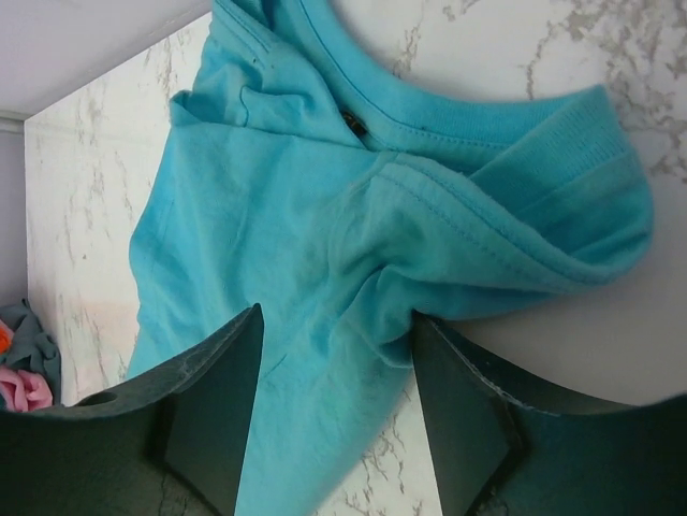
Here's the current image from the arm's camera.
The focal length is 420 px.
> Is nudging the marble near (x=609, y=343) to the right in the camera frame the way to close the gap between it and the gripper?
no
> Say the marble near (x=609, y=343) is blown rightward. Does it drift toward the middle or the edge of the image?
the edge
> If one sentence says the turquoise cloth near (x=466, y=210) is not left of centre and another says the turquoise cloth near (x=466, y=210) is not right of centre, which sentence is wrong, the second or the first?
the second
